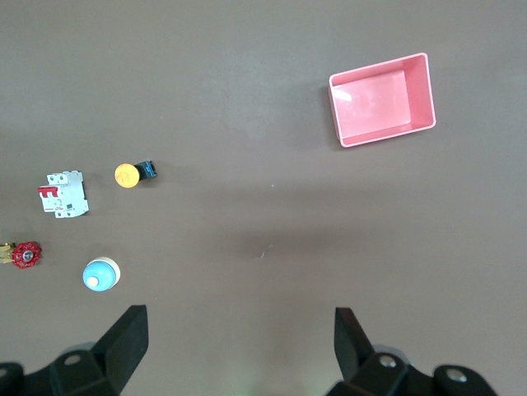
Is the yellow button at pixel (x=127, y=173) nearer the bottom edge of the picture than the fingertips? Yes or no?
no
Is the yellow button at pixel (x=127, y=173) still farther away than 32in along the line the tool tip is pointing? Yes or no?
no
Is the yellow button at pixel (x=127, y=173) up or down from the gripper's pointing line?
up
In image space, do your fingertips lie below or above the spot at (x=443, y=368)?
above
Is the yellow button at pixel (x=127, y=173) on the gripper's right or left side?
left
